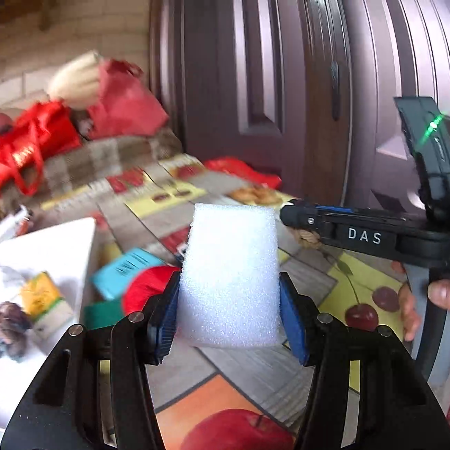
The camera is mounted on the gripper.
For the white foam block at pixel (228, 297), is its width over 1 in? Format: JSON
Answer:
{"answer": true}
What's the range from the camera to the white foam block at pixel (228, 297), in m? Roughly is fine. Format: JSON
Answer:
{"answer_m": 0.10}
